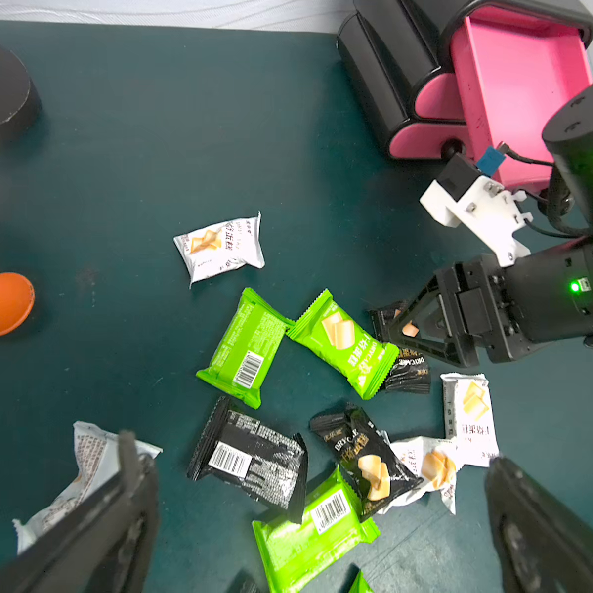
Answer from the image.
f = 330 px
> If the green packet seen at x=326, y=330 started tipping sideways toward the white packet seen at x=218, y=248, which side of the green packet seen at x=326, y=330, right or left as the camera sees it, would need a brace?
Left.
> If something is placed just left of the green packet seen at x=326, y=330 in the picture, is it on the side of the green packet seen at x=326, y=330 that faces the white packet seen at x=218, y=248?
Yes.
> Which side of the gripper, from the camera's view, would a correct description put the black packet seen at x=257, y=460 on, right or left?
Left.
